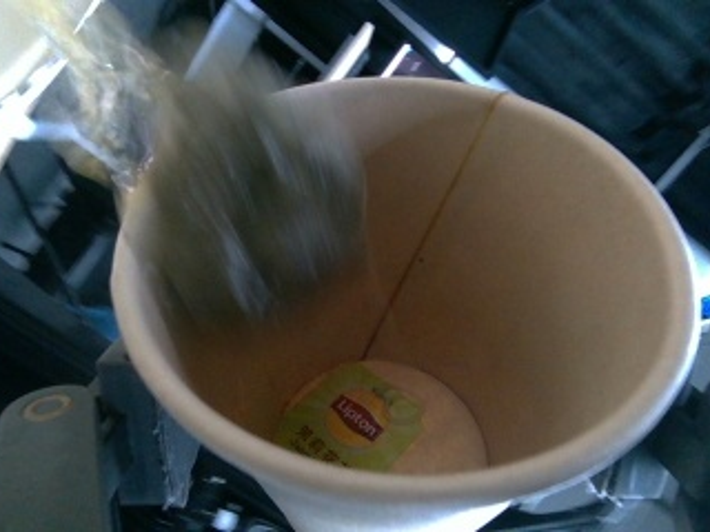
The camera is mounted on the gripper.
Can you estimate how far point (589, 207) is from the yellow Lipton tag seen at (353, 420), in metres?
Going straight from the yellow Lipton tag seen at (353, 420) to point (589, 207) covers 0.10 m.
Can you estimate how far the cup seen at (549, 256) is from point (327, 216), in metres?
Going straight from point (327, 216) to the cup seen at (549, 256) covers 0.05 m.
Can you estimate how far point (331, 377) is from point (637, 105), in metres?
Going straight from point (637, 105) to point (331, 377) covers 1.71 m.
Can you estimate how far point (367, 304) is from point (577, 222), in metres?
Going straight from point (577, 222) to point (367, 304) covers 0.08 m.
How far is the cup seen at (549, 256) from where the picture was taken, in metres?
The cup seen at (549, 256) appears at a camera distance of 0.10 m.
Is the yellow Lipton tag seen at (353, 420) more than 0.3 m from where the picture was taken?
No
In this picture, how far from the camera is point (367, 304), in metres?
Looking through the camera, point (367, 304) is about 0.16 m away.
